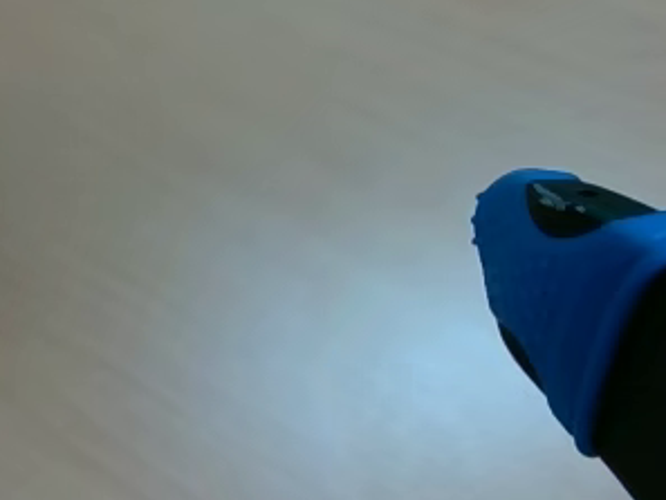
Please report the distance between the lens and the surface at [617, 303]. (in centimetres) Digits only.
9.5
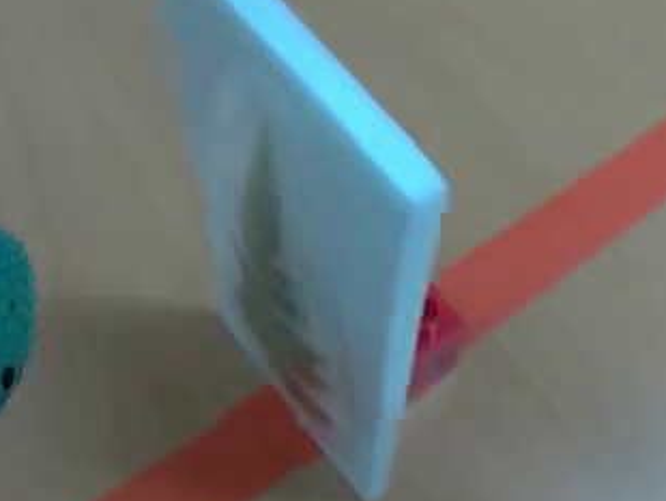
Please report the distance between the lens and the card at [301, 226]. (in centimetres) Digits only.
12.5
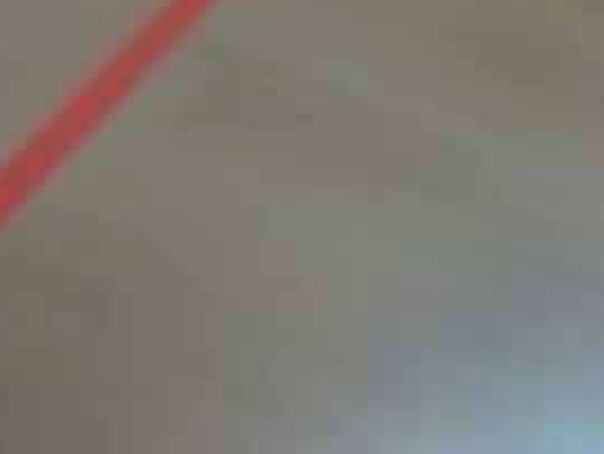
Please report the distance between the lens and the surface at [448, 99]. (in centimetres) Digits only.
46.4
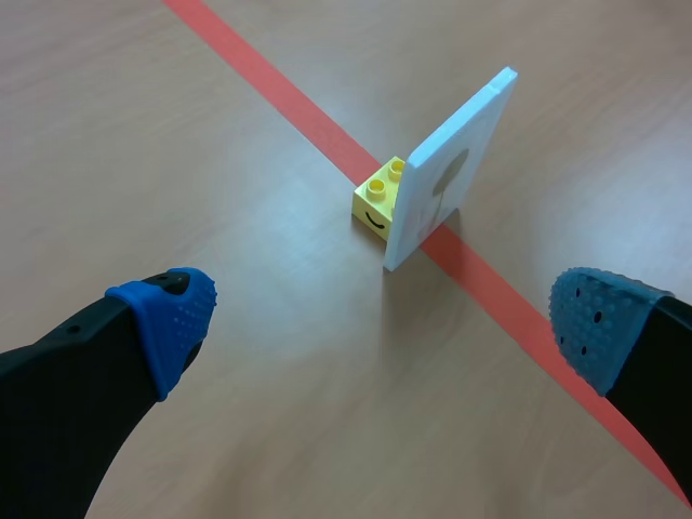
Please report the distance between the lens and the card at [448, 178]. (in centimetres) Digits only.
17.3
